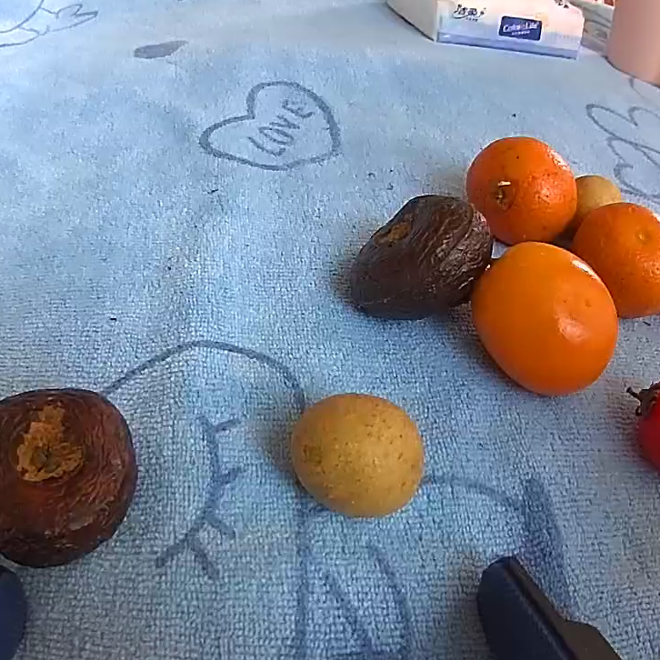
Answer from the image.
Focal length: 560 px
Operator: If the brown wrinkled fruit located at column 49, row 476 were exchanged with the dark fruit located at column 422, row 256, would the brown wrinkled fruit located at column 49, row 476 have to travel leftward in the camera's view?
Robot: no
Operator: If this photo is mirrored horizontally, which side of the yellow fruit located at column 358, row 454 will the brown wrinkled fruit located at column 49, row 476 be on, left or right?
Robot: right
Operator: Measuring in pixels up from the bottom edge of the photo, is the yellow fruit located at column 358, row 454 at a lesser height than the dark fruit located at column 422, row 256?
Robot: yes
